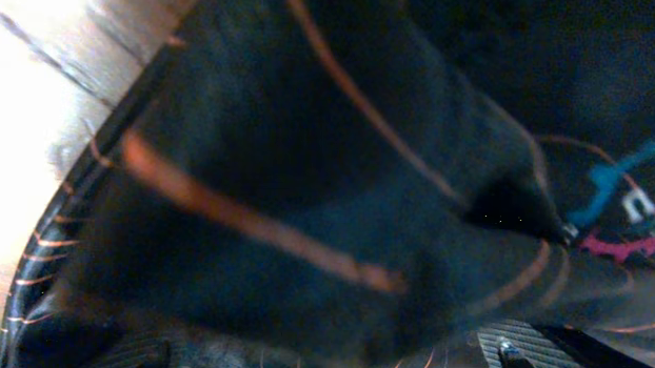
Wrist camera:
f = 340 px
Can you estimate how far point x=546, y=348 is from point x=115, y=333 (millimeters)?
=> 87 millimeters.
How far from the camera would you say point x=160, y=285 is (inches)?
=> 3.3 inches.
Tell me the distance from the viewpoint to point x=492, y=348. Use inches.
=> 3.5 inches.
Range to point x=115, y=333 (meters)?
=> 0.070 meters.
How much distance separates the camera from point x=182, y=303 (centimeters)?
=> 8.6 centimeters.
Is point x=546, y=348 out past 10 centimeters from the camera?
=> No.
